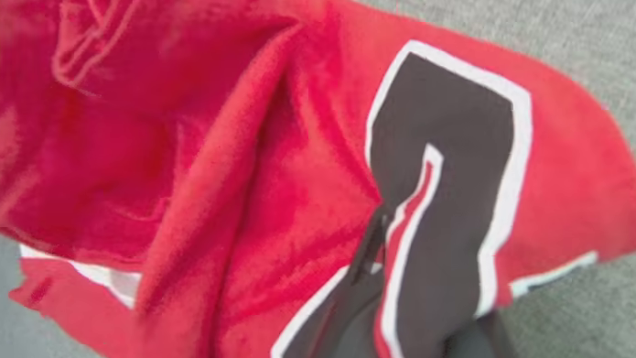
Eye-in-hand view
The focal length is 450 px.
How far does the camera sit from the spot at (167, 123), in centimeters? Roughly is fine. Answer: The spot at (167, 123) sits about 17 centimeters away.
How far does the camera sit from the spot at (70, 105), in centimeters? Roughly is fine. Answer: The spot at (70, 105) sits about 17 centimeters away.
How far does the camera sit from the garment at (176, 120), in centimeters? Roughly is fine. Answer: The garment at (176, 120) sits about 17 centimeters away.
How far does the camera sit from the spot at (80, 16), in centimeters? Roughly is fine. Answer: The spot at (80, 16) sits about 16 centimeters away.
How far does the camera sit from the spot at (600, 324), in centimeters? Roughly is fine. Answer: The spot at (600, 324) sits about 10 centimeters away.
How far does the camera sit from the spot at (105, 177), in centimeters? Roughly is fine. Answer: The spot at (105, 177) sits about 18 centimeters away.
